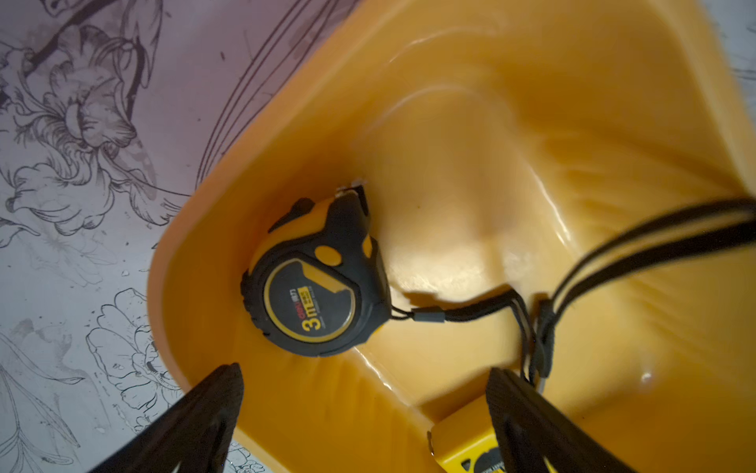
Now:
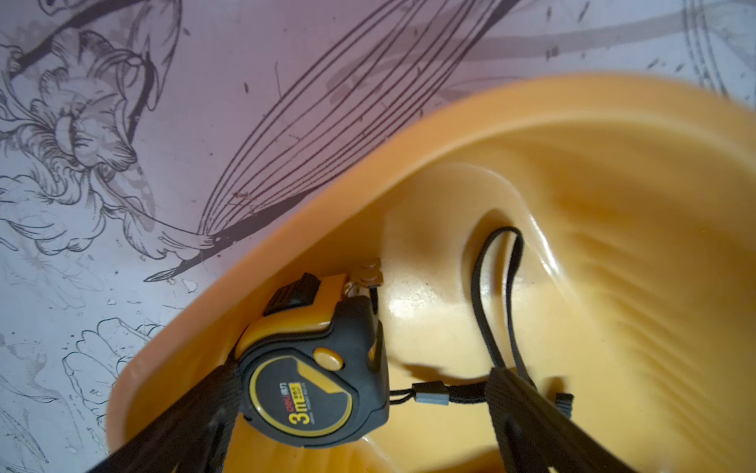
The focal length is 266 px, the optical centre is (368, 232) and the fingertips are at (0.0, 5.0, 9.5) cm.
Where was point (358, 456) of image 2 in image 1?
[365, 383]
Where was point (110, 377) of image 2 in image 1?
[130, 349]
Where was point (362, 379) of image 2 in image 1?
[360, 272]
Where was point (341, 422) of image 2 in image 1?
[348, 322]
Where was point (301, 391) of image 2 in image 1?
[309, 295]
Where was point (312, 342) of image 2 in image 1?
[313, 241]
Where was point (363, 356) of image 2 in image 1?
[358, 248]
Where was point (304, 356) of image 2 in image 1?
[307, 257]
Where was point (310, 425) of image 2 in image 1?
[322, 330]
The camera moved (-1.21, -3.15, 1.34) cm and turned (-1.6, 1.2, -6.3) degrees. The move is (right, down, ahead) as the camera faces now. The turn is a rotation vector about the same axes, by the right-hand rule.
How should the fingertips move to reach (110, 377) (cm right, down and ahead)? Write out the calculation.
Same point in image 1: (130, 349)
Lens distortion: small
Without the rotation = (130, 349) rotated by (1.6, -1.2, 6.3) degrees = (111, 315)
Shift in y = 315 - 377 = -62 px
Pixels from centre = 315 - 232 = 83 px
Depth = (focal length * move down - pixels from centre * move ahead) / shift = (266 * (-3.15) - 83 * 1.34) / (-62) = (-837.9 - 111.22) / (-62) = -949.12 / (-62) = 15.3 cm
Right of the camera: about -14.9 cm
Down from the camera: about 7.9 cm
From the fingertips = (right, down, depth) - fingertips = (-14.9, 7.9, 15.3) - (0.0, 5.0, 9.5) = (-14.9, 2.9, 5.8) cm
Is that point where the fingertips would close? no
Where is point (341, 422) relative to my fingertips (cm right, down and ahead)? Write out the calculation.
Same point in image 1: (348, 322)
Lens distortion: small
Without the rotation = (348, 322) rotated by (1.6, -1.2, 6.3) degrees = (333, 311)
Shift in y = 311 - 422 = -111 px
Pixels from centre = 311 - 232 = 79 px
Depth = (focal length * move down - pixels from centre * move ahead) / shift = (266 * (-3.15) - 79 * 1.34) / (-111) = (-837.9 - 105.86) / (-111) = -943.76 / (-111) = 8.5 cm
Right of the camera: about -0.8 cm
Down from the camera: about 5.7 cm
From the fingertips = (right, down, depth) - fingertips = (-0.8, 5.7, 8.5) - (0.0, 5.0, 9.5) = (-0.8, 0.7, -1.0) cm
Is that point where the fingertips would close? yes
